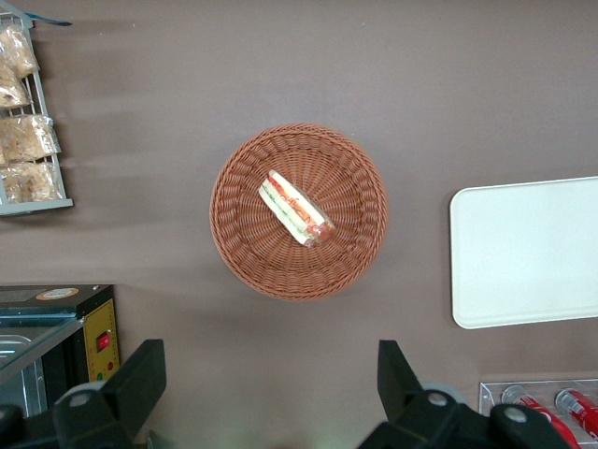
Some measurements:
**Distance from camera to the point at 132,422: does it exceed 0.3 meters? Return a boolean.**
False

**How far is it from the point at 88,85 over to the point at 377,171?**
0.48 meters.

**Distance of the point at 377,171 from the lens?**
0.55 meters.

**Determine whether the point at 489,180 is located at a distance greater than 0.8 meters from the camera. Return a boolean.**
False

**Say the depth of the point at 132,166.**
0.60 meters.

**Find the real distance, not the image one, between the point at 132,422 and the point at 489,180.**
0.64 meters.

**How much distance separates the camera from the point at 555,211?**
0.62 meters.

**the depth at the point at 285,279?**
0.60 meters.

